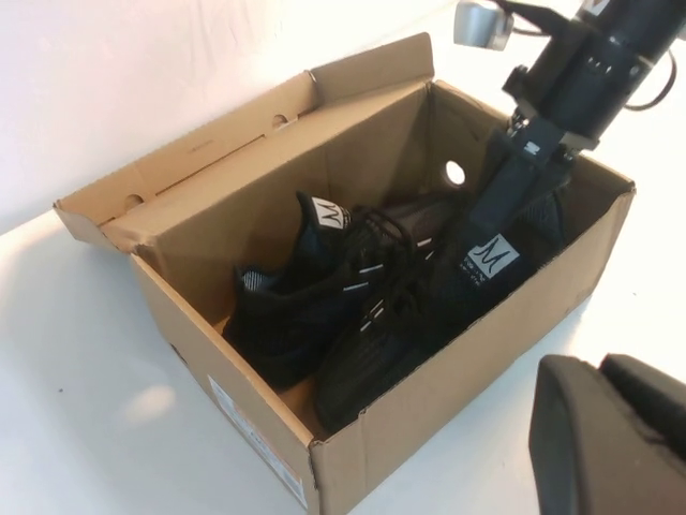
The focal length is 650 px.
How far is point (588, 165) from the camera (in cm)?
52.0
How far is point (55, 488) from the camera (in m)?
0.49
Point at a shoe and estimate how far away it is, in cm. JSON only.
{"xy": [415, 317], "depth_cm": 48.3}
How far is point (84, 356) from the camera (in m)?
0.58
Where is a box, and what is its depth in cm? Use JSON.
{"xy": [362, 129], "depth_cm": 58.5}
